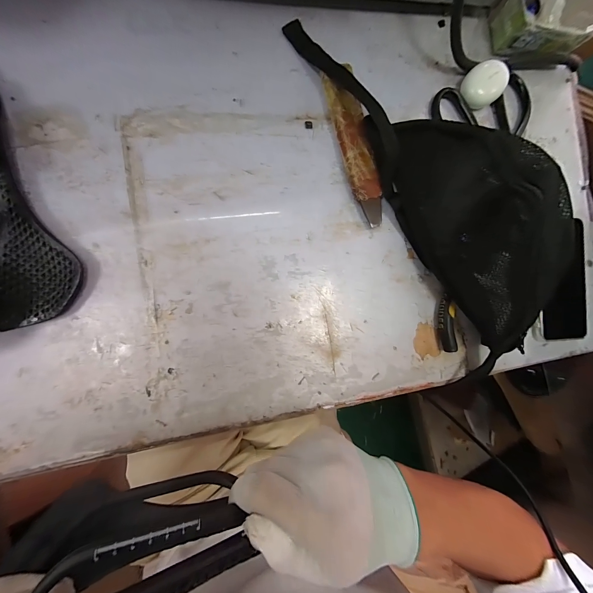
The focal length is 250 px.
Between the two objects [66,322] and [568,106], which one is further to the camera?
[568,106]

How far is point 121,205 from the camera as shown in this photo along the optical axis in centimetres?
25.7

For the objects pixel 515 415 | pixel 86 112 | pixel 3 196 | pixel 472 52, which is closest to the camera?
pixel 3 196

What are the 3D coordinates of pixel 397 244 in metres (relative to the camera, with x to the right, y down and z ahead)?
(0.123, -0.063, 0.309)

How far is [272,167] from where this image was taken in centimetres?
28.6

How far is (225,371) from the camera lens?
26.9 centimetres

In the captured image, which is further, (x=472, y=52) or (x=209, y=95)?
(x=472, y=52)

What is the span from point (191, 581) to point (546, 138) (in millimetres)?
599

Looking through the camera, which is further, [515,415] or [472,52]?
[515,415]

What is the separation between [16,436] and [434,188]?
1.577 feet

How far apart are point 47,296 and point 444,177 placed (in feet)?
1.34

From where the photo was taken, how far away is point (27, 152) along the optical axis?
244mm

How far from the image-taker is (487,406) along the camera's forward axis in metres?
0.91

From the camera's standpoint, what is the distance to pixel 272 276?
283 mm

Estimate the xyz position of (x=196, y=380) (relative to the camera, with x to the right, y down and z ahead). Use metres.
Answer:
(-0.104, 0.088, 0.264)

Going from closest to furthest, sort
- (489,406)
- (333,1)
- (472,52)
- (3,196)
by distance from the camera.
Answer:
(3,196) → (333,1) → (472,52) → (489,406)

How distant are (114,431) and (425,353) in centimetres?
34.7

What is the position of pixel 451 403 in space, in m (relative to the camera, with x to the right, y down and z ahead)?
(0.637, 0.441, 1.044)

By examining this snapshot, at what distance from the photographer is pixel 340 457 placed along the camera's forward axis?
0.19 metres

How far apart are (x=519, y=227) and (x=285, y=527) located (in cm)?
32.4

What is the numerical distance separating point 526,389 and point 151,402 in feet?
3.19

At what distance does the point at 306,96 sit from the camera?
0.966 feet

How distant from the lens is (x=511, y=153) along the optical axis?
0.803 feet
